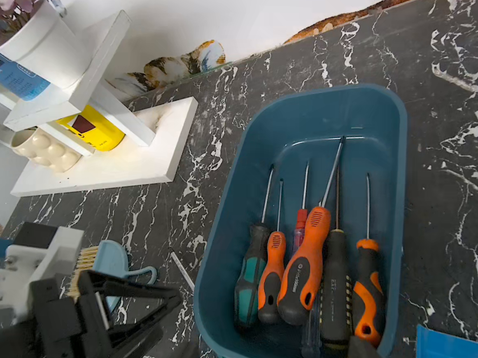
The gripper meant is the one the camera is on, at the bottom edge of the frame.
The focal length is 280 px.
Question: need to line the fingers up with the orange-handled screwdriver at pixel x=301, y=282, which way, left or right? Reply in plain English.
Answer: To center on the orange-handled screwdriver at pixel x=301, y=282, the arm must translate right.

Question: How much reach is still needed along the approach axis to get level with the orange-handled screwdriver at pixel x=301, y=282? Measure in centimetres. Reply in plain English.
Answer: Looking down the gripper's axis, the fingertips are behind the orange-handled screwdriver at pixel x=301, y=282 by 11.7 cm.

